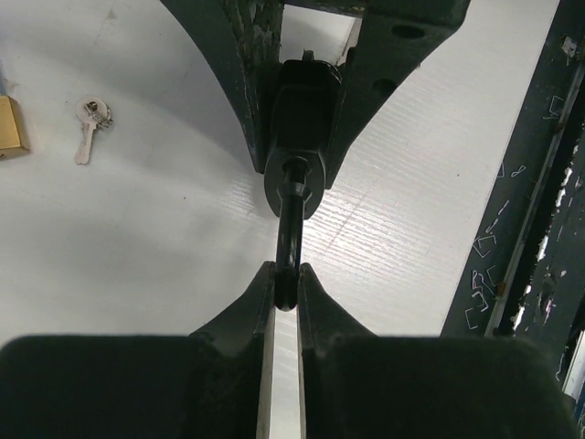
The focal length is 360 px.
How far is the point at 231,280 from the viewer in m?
0.19

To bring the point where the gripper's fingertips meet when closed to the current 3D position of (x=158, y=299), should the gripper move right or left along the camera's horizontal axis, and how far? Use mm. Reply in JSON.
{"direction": "left", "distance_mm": 67}

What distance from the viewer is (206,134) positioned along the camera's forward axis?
0.19 m

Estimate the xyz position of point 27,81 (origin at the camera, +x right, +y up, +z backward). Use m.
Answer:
(-0.134, 0.071, -0.176)

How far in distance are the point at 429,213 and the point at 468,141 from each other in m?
0.05

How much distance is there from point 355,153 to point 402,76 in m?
0.10

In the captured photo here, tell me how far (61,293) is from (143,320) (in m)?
0.04

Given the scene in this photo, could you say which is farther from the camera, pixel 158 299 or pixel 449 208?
pixel 449 208

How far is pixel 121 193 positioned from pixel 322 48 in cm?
13.6

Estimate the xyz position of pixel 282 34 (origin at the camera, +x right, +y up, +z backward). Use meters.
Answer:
(-0.006, 0.106, -0.197)

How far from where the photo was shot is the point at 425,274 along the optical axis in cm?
21.0

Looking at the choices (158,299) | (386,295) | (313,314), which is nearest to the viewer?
(313,314)

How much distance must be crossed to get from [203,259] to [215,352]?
15.6 centimetres

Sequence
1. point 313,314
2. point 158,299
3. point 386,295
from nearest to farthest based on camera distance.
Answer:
point 313,314
point 158,299
point 386,295

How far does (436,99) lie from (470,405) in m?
0.21

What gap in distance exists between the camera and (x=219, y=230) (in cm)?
19.1

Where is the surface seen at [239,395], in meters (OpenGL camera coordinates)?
(-0.008, -0.025, -0.052)

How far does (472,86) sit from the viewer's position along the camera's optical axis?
0.22 meters

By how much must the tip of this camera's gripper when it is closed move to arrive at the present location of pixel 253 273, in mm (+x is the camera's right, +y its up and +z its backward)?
(-18, -9, -44)

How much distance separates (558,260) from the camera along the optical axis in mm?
223

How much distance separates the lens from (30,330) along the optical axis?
175 mm

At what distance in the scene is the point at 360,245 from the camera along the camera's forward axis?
203 mm

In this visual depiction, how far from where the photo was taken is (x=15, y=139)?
0.541 feet

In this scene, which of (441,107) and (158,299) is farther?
(441,107)

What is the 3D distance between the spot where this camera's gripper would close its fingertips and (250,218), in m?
0.05

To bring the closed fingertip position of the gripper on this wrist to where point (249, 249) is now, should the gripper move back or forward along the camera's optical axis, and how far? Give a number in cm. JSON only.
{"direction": "forward", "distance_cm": 4.4}

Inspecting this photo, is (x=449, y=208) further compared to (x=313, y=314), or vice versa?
(x=449, y=208)
